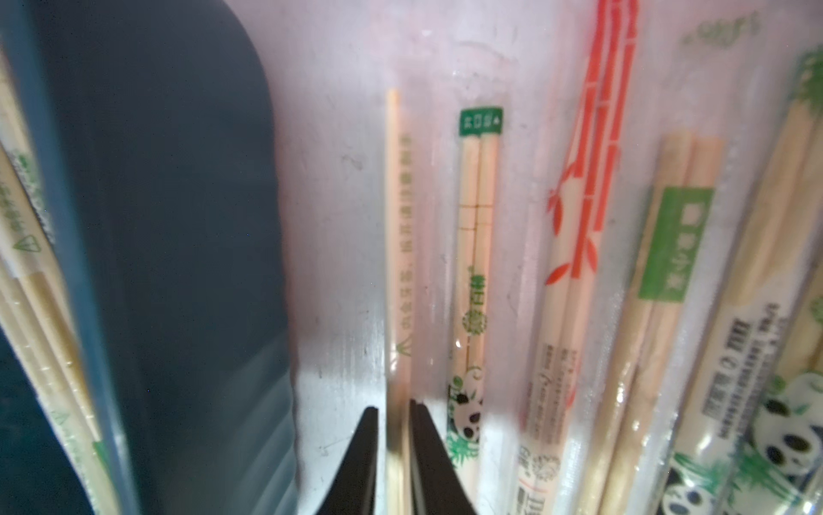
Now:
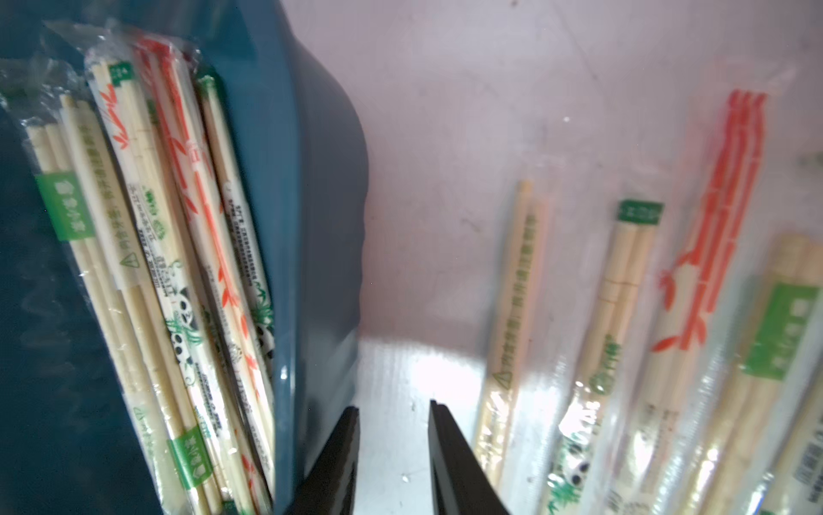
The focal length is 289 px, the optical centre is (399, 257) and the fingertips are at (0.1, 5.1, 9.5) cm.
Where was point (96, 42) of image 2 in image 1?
out of view
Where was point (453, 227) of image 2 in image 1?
[334, 167]
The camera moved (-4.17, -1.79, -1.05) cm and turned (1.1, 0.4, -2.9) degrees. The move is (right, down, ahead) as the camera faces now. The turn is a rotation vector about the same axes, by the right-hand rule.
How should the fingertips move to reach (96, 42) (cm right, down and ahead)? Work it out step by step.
Same point in image 1: out of view, so can't triangulate
Estimated depth ≈ 10.2 cm
Right of the camera ≈ -10.7 cm
Down from the camera ≈ -7.1 cm
Offset = (right, down, depth) - fingertips = (-10.7, -7.1, 10.2) - (0.1, 5.1, 9.5) = (-10.8, -12.2, 0.7) cm
Would the fingertips close on that exact spot? no
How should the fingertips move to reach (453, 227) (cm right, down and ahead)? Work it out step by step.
Same point in image 1: (334, 167)
Lens distortion: small
Without the rotation = (334, 167) rotated by (-1.1, -0.4, 2.9) degrees = (337, 170)
Disparity in x = 337 - 453 = -116 px
Pixels from centre = 337 - 399 = -62 px
Depth = (focal length × move right - pixels from centre × move ahead) / disparity = (289 × (-4.17) - (-62) × (-1.05)) / (-116) = (-1205.13 - 65.1) / (-116) = -1270.23 / (-116) = 11.0 cm
Right of the camera = (x - centre x) × depth / focal length = (453 - 399) × 11.0 / 289 = 2.1 cm
Down from the camera = (y - centre y) × depth / focal length = (227 - 257) × 11.0 / 289 = -1.1 cm
Offset = (right, down, depth) - fingertips = (2.1, -1.1, 11.0) - (0.1, 5.1, 9.5) = (2.0, -6.2, 1.5) cm
Would the fingertips close on that exact spot? no
